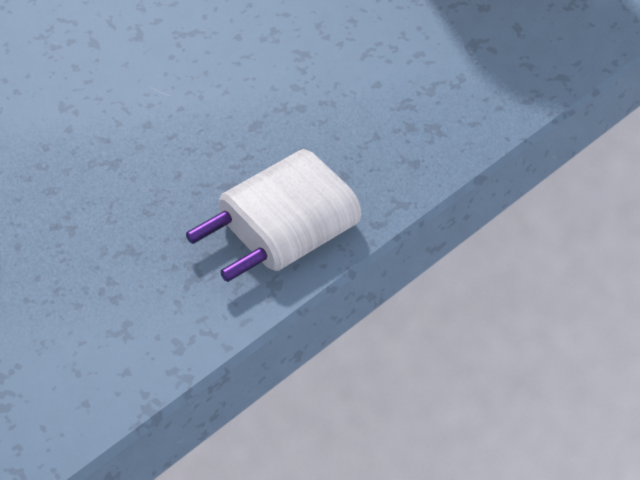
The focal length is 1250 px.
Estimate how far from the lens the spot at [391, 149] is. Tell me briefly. 0.423 meters, roughly.
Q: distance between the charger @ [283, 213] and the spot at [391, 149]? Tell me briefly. Best guess: 0.057 meters.
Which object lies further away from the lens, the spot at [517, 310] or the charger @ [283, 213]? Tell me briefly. The spot at [517, 310] is the farther one.
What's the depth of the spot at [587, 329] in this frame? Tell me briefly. I'd say 1.205 meters.
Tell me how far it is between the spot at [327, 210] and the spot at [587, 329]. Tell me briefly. It's about 0.862 meters.
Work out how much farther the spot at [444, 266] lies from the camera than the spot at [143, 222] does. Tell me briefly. Looks like 0.853 meters.
